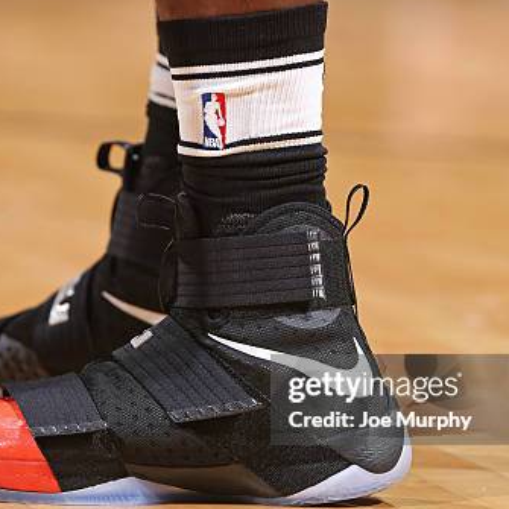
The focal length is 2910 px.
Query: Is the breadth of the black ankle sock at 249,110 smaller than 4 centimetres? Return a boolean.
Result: False
